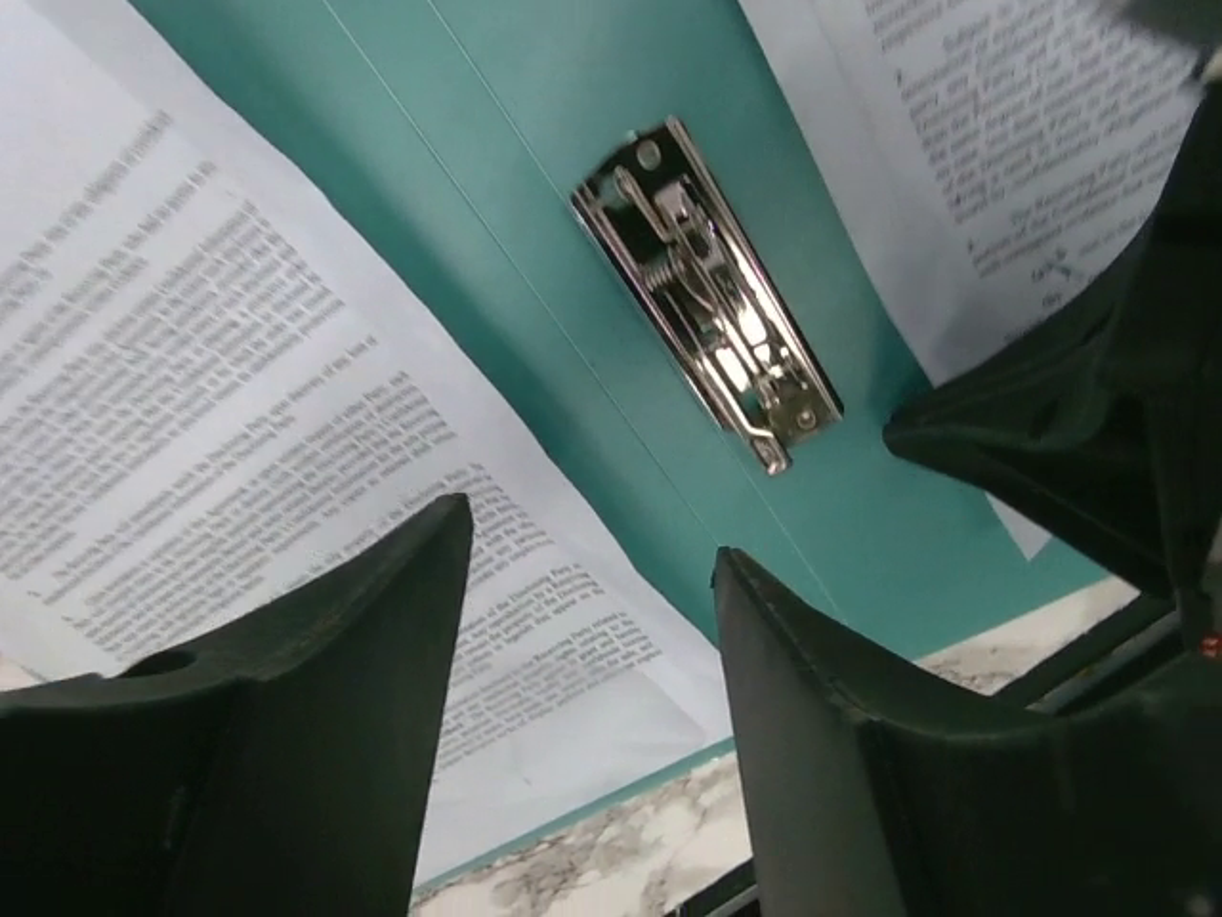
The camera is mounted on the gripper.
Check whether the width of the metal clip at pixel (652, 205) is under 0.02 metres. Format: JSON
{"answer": false}
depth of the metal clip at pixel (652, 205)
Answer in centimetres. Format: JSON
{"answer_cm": 19.4}
